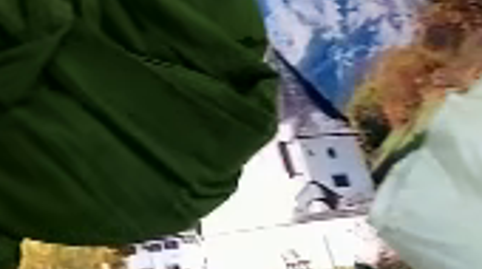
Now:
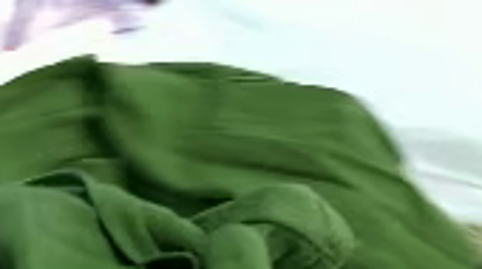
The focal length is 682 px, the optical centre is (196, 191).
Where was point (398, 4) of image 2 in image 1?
out of view
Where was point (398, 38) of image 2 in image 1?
out of view
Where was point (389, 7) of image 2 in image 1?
out of view
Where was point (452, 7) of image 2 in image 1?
out of view
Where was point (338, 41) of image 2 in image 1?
out of view
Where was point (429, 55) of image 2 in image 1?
out of view
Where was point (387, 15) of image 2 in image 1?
out of view
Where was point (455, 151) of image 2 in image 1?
out of view
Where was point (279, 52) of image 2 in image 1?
out of view
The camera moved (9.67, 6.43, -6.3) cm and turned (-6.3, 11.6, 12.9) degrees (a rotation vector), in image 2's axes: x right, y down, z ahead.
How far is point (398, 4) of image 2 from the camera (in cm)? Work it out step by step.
Same point in image 1: out of view, so can't triangulate
Estimated depth ≈ 70.6 cm
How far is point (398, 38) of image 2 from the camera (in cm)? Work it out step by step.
Same point in image 1: out of view, so can't triangulate
Estimated depth ≈ 68.6 cm
